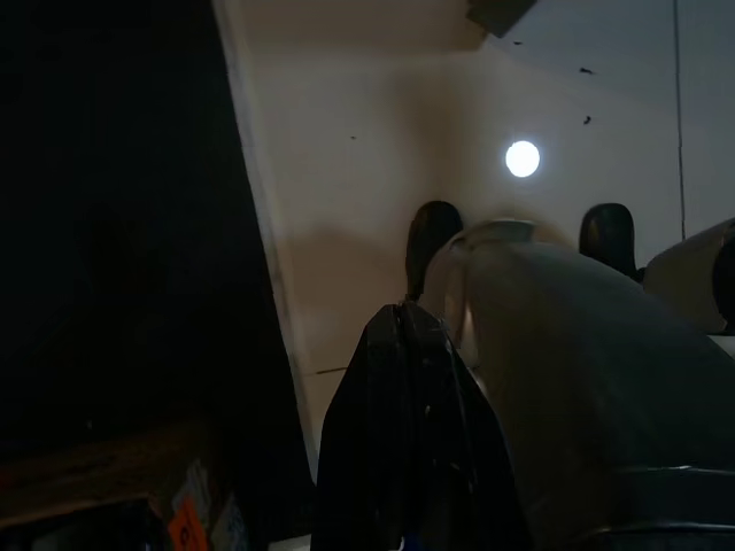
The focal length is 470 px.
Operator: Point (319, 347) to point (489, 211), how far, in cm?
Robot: Around 29.6 centimeters.
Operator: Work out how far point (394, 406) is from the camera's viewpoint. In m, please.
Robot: Around 0.075 meters.
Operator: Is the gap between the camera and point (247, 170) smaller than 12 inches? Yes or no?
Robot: No.
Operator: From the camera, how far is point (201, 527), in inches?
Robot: Around 21.8 inches.
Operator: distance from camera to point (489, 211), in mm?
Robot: Around 631 millimeters.
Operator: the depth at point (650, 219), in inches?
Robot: Around 25.3 inches.
